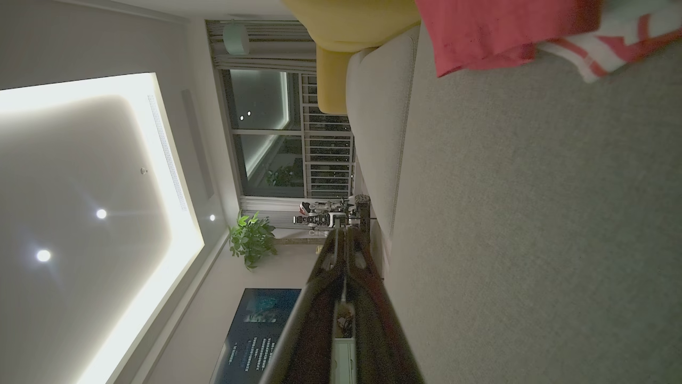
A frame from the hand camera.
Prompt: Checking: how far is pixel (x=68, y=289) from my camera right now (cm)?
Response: 195.2 centimeters.

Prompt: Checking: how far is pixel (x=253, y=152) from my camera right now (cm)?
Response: 429.7 centimeters.

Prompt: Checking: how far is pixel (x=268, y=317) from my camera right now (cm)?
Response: 300.7 centimeters.

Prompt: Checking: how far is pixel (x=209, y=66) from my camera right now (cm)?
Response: 339.0 centimeters.

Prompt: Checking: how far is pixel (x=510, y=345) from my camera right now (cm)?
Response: 17.3 centimeters.

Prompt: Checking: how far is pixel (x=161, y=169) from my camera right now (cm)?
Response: 294.7 centimeters.

